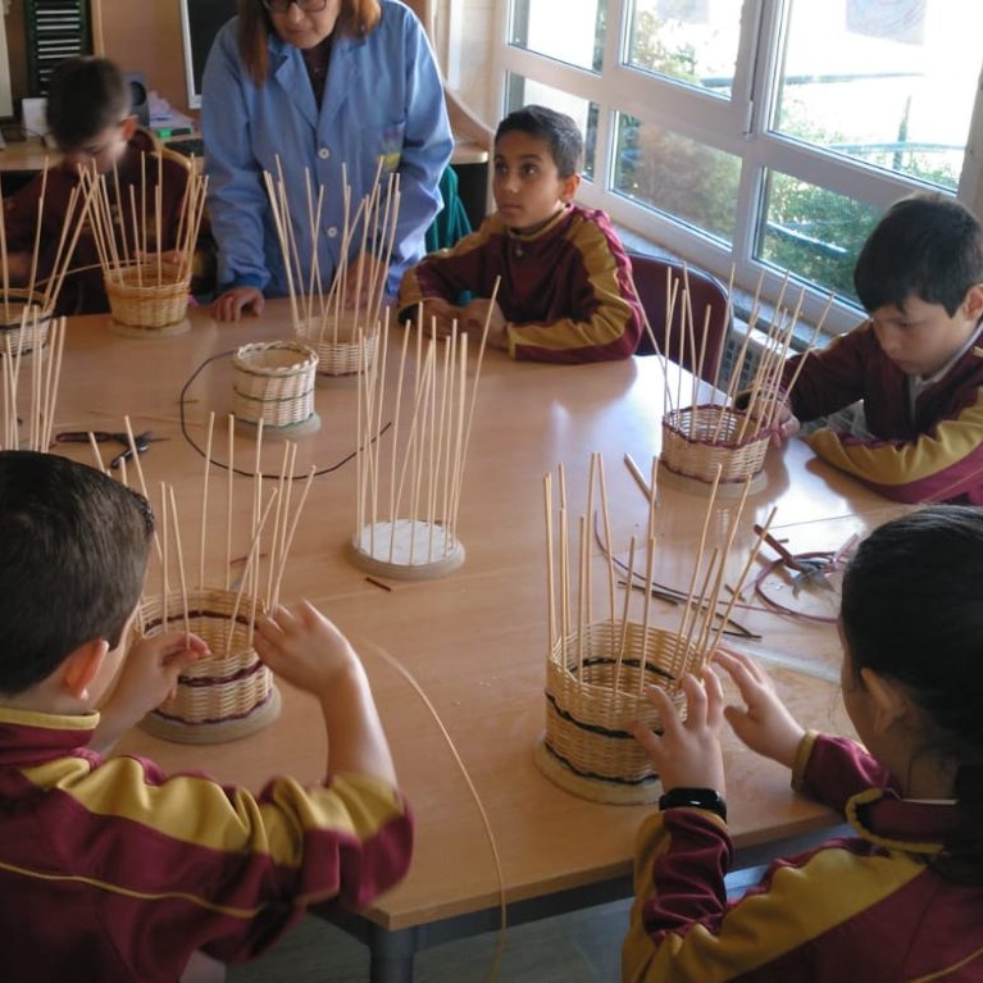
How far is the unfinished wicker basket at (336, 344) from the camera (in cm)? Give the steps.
Endpoints: (295, 339), (378, 339)
Real size ≈ 15.1 cm
Size in the image = 378 - 295 = 83 px
Focal length ≈ 1310 px
Depth = focal length * real size / size in the image = 1310 * 15.1 / 83 = 238.3 cm
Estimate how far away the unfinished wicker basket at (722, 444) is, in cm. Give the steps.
Endpoints: (661, 443), (769, 443)
Real size ≈ 16.3 cm
Size in the image = 769 - 661 = 108 px
Depth = focal length * real size / size in the image = 1310 * 16.3 / 108 = 197.7 cm
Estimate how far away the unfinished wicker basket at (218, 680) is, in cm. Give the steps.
Endpoints: (210, 588), (210, 744)
Real size ≈ 16.4 cm
Size in the image = 744 - 588 = 156 px
Depth = focal length * real size / size in the image = 1310 * 16.4 / 156 = 137.7 cm
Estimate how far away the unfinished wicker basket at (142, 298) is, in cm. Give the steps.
Endpoints: (106, 294), (191, 294)
Real size ≈ 16.9 cm
Size in the image = 191 - 106 = 85 px
Depth = focal length * real size / size in the image = 1310 * 16.9 / 85 = 260.5 cm
